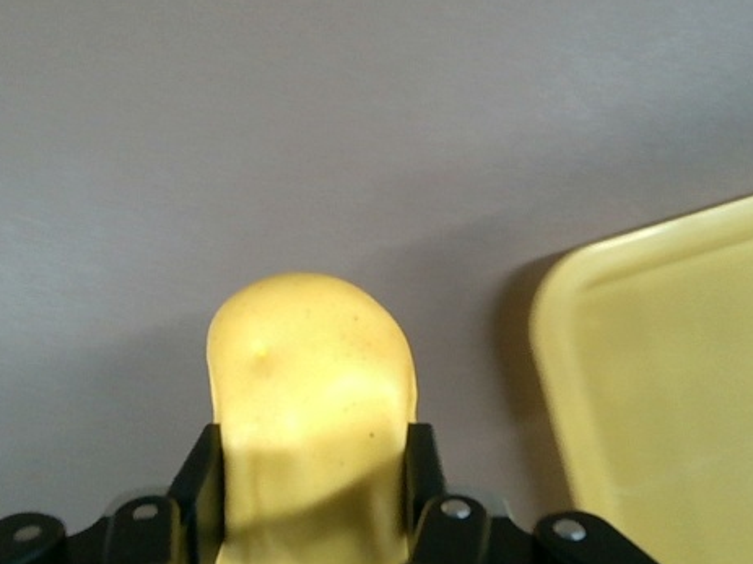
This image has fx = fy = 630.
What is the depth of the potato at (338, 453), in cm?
14.5
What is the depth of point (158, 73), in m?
0.286
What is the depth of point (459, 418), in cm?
29.4
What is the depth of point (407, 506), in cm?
14.0
